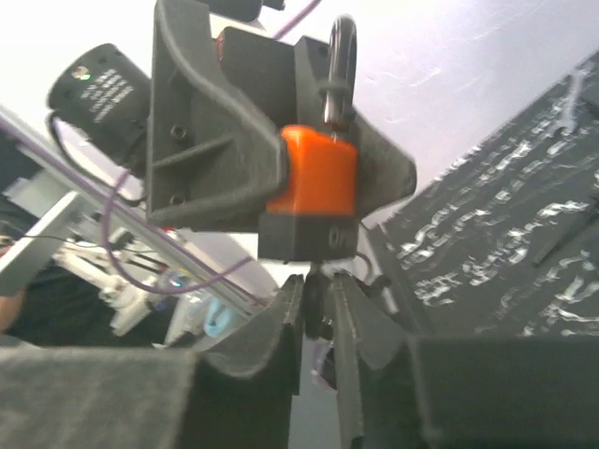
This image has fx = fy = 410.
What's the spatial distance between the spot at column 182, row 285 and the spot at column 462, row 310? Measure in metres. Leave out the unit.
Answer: 0.940
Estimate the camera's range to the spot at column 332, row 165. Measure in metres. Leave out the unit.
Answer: 0.133
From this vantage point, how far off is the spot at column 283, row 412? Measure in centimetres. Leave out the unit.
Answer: 7.3
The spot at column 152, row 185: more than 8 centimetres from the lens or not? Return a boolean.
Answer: true
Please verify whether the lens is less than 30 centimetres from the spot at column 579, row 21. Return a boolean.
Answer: false
